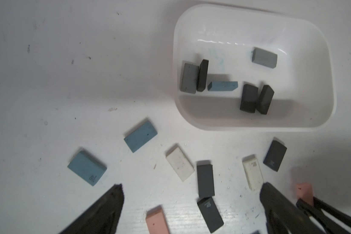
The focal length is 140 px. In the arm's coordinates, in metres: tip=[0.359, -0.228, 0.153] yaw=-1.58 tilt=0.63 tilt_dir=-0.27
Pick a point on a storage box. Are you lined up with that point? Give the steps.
Storage box: pixel (229, 118)
Where the gripper would land, going straight down: (174, 155)
Offset right in the picture ≈ 0.095 m
Offset up in the picture ≈ 0.055 m
Picture right, in the arm's axes = (cos(yaw), sin(yaw)) = (cos(-1.58), sin(-1.58)) = (-0.009, -1.000)
Picture up, in the arm's axes = (-sin(yaw), cos(yaw)) = (1.000, -0.009)
Move = offset right × picture right + offset up × picture up = 0.095 × (-0.009, -1.000) + 0.055 × (1.000, -0.009) = (0.054, -0.095) m
Target = tip + move = (0.359, -0.228) + (0.054, -0.095) = (0.413, -0.323) m
Distance to move = √(0.054² + (-0.095)²) = 0.109 m
Lined up (within 0.02 m)? 0.109 ≥ 0.02, so no
